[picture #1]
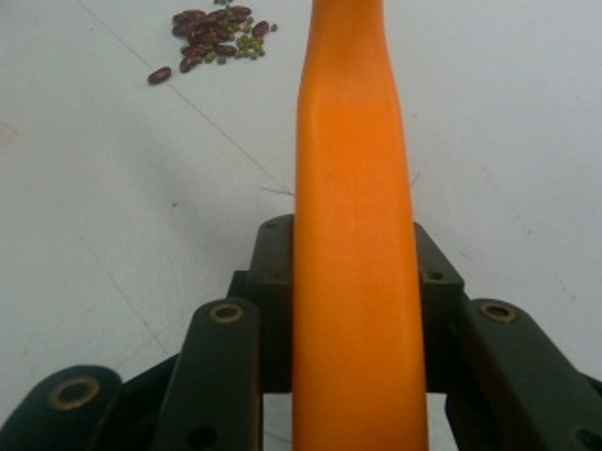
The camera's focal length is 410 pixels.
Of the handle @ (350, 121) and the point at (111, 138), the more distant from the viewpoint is the point at (111, 138).
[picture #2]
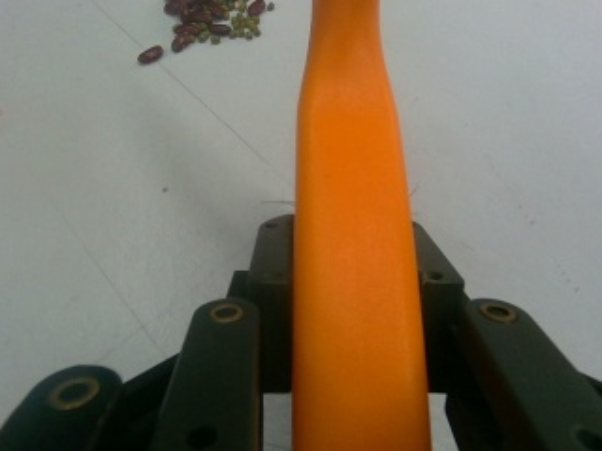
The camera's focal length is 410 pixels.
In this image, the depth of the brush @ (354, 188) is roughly 3.2 in.
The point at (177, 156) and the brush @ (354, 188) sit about 5.9 in from each other.
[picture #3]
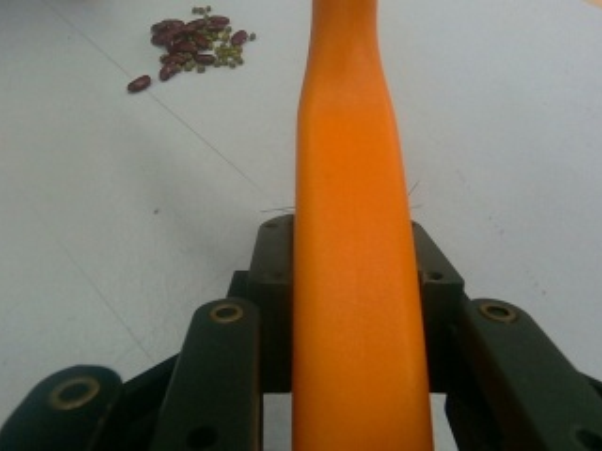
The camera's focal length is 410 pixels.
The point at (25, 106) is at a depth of 9.6 in.
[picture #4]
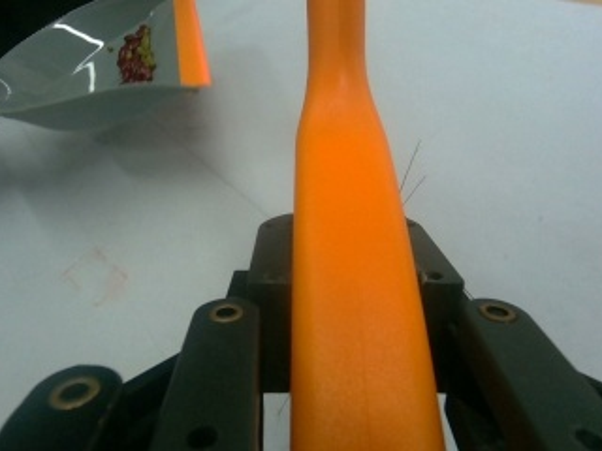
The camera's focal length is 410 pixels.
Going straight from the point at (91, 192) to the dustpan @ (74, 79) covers 4.0 in.
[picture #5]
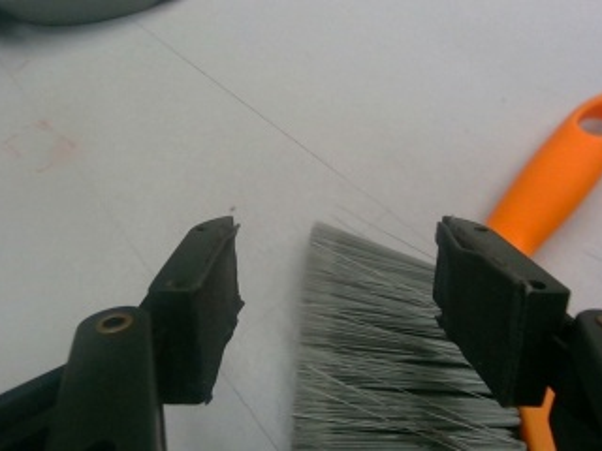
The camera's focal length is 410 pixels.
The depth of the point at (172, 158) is 8.3 in.
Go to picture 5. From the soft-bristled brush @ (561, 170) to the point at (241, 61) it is 7.2 in.
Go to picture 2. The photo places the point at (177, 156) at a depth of 8.2 in.
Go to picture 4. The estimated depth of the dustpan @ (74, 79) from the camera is 12.9 in.
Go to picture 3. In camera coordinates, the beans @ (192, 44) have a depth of 10.7 in.
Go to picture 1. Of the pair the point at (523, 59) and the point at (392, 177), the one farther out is the point at (523, 59).
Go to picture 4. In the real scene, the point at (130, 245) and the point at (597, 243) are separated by 10.0 in, point to point.
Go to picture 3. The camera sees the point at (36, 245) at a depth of 7.8 in.
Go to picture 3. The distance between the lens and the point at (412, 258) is 3.1 in.
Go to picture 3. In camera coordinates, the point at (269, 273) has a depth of 3.2 in.
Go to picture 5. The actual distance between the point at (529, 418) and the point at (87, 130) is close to 9.6 in.
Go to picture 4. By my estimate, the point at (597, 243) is 7.4 in from the camera.
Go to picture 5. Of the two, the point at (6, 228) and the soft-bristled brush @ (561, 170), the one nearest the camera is the soft-bristled brush @ (561, 170).
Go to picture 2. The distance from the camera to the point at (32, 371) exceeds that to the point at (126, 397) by 3.9 in.
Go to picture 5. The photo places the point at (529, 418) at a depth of 4.1 in.
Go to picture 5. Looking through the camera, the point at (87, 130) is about 9.1 in away.
